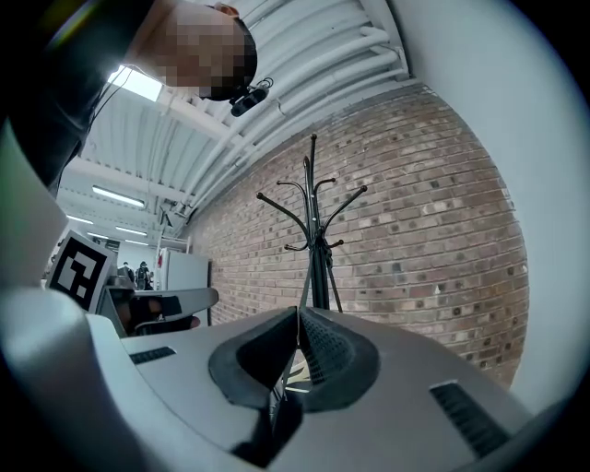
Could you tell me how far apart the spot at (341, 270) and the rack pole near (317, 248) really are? 31.9 cm
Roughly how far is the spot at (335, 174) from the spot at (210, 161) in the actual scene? 143.3 cm
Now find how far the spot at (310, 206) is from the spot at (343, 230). 30.3 cm
